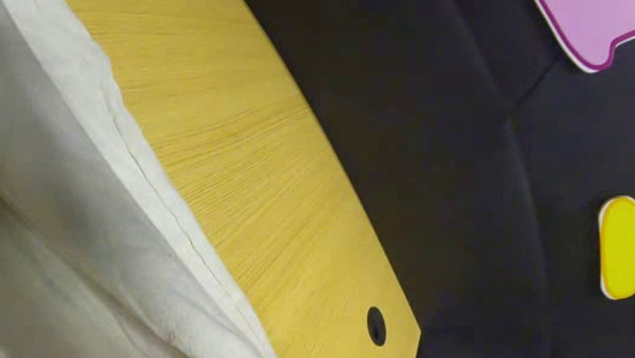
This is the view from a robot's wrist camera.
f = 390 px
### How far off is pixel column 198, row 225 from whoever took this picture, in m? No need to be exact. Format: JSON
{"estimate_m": 0.25}

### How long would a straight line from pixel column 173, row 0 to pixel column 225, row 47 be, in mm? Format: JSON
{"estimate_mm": 90}

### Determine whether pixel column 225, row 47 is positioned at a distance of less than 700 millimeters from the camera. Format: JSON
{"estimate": true}

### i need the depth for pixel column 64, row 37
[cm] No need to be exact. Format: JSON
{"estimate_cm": 20}

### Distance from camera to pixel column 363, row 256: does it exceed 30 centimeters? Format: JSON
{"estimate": true}

